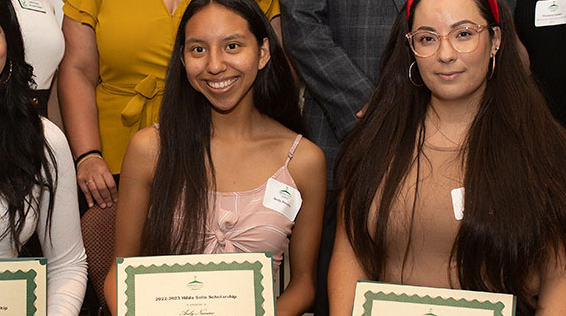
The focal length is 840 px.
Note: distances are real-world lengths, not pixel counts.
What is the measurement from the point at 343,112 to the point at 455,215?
671 mm

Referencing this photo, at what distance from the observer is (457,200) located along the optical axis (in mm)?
2221

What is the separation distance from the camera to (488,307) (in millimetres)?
1999

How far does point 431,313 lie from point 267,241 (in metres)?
0.57

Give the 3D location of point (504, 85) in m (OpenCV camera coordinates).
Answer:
(0.58, -0.19, 2.28)

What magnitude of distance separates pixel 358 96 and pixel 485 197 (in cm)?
67

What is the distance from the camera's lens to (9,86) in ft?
7.40

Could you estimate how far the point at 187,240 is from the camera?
2.36 metres

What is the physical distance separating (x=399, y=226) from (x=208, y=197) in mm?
541

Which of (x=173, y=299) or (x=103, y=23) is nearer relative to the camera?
(x=173, y=299)

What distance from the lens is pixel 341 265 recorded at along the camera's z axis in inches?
91.4

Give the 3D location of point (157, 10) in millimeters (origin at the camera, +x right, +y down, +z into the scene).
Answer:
(-445, -524, 2925)

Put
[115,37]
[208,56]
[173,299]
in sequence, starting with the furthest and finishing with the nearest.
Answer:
[115,37]
[208,56]
[173,299]

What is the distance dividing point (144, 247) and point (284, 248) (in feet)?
1.35

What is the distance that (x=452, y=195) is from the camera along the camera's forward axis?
7.33 feet

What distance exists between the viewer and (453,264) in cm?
224

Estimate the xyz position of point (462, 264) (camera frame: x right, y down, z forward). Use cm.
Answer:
(45, 27, 222)

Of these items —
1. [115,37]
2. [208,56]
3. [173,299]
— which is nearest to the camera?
[173,299]

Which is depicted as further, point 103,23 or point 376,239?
point 103,23

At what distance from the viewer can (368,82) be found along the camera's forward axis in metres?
2.78

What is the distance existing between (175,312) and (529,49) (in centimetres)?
163

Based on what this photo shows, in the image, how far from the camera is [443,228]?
7.36ft

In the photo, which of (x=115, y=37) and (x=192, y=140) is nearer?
(x=192, y=140)
